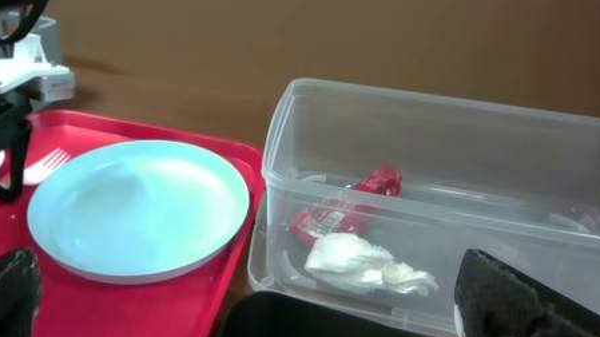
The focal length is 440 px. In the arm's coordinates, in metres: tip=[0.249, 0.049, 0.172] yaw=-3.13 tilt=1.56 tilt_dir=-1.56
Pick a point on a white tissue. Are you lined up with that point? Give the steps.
White tissue: at (349, 264)
Spot straight below the gripper: below the image
Error right in the image ≈ 0.078 m
Error up in the image ≈ 0.151 m
Image right, in the arm's axes = (cos(yaw), sin(yaw)) = (cos(-3.13), sin(-3.13)) = (-1.000, -0.012)
Image up, in the arm's axes = (-sin(yaw), cos(yaw)) = (0.012, -1.000)
Move = error right × image right + error up × image up = 0.078 × (-1.000, -0.012) + 0.151 × (0.012, -1.000) = (-0.076, -0.152) m
New position = tip + move = (0.249, 0.049) + (-0.076, -0.152) = (0.173, -0.103) m
Length of the move = √((-0.076)² + (-0.152)²) = 0.170 m
Lined up (within 0.02 m)? 0.170 ≥ 0.02, so no
